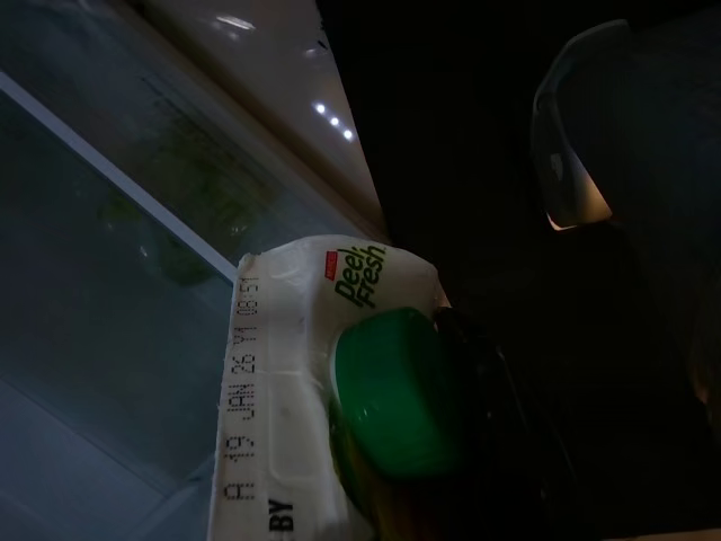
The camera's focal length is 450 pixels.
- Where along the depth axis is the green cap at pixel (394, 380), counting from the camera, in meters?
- 0.069 meters
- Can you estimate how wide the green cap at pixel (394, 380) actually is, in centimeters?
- 2.0 centimeters
